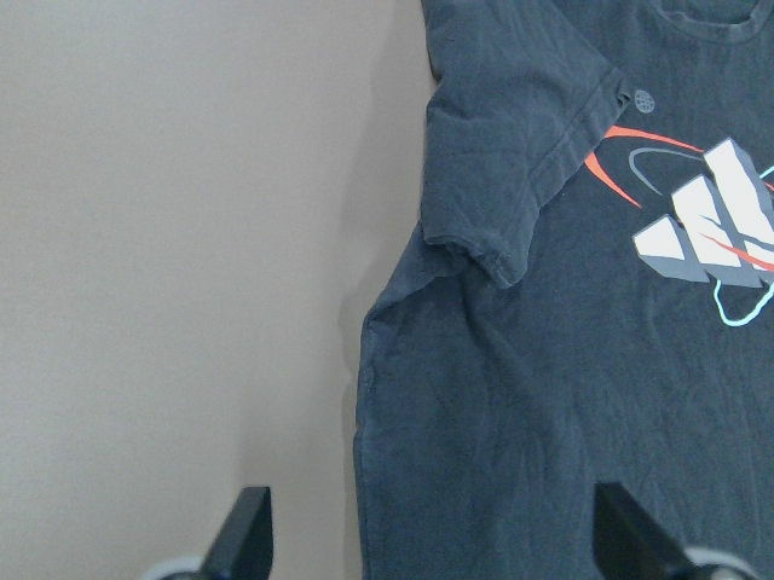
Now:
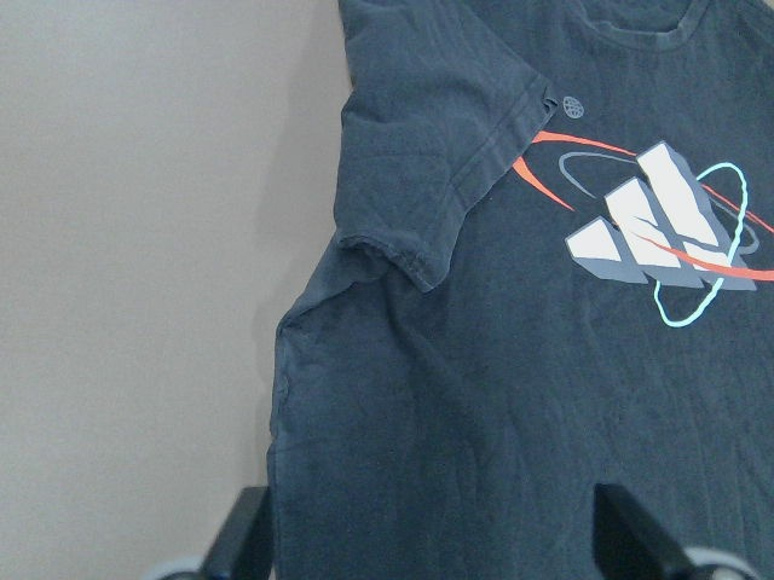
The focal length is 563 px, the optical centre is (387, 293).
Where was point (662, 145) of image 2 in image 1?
[728, 142]
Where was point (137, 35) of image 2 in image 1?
[227, 22]
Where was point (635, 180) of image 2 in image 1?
[701, 178]
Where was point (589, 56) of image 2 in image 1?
[662, 48]
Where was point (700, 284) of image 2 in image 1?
[759, 284]
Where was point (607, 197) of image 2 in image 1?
[674, 195]
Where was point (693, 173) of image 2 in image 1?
[757, 171]
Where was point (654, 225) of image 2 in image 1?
[718, 223]
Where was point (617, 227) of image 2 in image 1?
[682, 226]
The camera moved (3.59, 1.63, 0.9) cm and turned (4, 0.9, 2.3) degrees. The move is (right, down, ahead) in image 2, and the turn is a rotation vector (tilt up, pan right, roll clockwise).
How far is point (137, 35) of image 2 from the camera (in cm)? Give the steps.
Same point in image 1: (227, 22)
Lens distortion: small
Corrected for the turn = (227, 22) rotated by (-4, -0.9, -2.3) degrees = (213, 74)
Parallax in x = 213 − 137 = 76 px
Pixels from centre = 213 − 387 = -174 px
Depth = (focal length × move right − pixels from centre × move ahead) ÷ parallax = (563 × 3.59 − (-174) × 0.9) ÷ 76 = (2021.17 − (-156.6)) ÷ 76 = 2177.77 ÷ 76 = 28.7 cm
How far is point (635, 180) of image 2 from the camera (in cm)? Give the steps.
Same point in image 1: (701, 178)
Lens distortion: small
Corrected for the turn = (701, 178) rotated by (-4, -0.9, -2.3) degrees = (682, 207)
Parallax in x = 682 − 635 = 47 px
Pixels from centre = 682 − 387 = 295 px
Depth = (focal length × move right − pixels from centre × move ahead) ÷ parallax = (563 × 3.59 − 295 × 0.9) ÷ 47 = (2021.17 − 265.5) ÷ 47 = 1755.67 ÷ 47 = 37.4 cm
